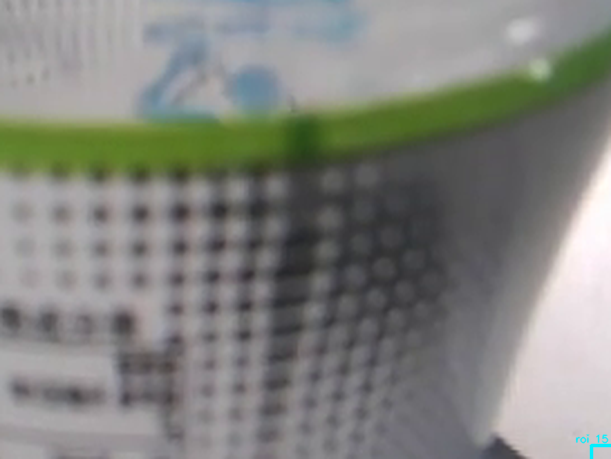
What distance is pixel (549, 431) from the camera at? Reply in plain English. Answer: Pixel (549, 431) has a depth from the camera of 22.1 centimetres.
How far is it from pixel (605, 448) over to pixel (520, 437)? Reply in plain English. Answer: The distance of pixel (605, 448) from pixel (520, 437) is about 1.5 centimetres.
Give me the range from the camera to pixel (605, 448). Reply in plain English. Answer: Along the camera's viewing axis, pixel (605, 448) is 21.7 centimetres out.
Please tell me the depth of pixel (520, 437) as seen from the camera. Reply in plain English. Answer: Pixel (520, 437) appears at a camera distance of 21.9 centimetres.
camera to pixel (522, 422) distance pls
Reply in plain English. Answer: The distance between the lens and pixel (522, 422) is 22.3 centimetres.
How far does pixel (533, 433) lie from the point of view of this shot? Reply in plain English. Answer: The camera is separated from pixel (533, 433) by 22.0 centimetres.
